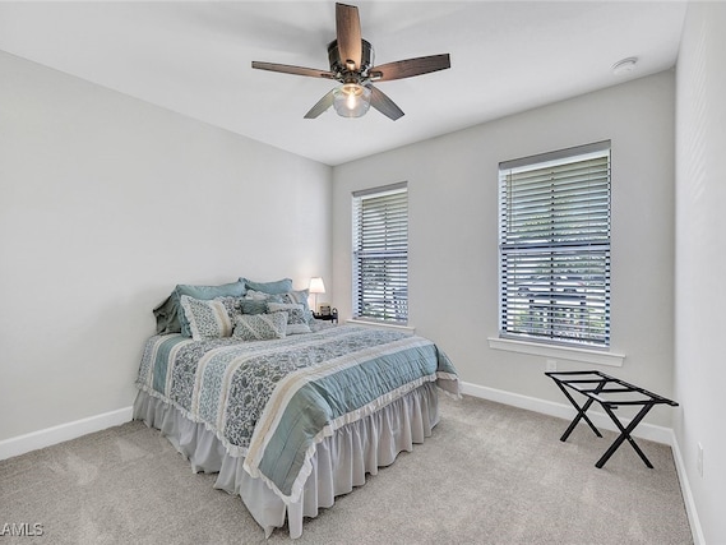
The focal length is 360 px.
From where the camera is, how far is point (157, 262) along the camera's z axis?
3.24 m

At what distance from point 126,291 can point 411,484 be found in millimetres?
2680

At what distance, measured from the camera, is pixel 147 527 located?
1800 mm

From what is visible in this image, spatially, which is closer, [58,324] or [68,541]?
[68,541]

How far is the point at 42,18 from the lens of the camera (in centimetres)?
215

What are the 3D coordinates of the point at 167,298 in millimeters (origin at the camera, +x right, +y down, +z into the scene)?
(-1766, 231, 3273)

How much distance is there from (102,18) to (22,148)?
113 centimetres

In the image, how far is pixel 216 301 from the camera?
10.2 ft

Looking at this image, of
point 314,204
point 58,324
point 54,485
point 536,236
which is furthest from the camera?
point 314,204

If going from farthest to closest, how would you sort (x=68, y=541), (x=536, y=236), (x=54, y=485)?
(x=536, y=236) > (x=54, y=485) > (x=68, y=541)

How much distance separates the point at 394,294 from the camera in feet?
14.6

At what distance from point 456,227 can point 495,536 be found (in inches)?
106

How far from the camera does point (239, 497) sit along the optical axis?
2042 millimetres

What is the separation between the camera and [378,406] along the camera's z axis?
7.34ft

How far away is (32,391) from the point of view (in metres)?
2.57

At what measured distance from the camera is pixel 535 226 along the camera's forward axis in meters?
3.28

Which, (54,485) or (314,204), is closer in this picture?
(54,485)

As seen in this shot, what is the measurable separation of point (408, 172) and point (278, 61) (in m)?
2.03

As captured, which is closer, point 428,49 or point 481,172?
point 428,49

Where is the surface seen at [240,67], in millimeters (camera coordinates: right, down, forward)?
(-884, -1483, 2609)

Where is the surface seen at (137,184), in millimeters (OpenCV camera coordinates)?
(-1939, -756, 3105)

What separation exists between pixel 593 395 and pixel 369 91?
8.12 ft

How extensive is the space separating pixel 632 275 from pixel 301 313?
8.90ft
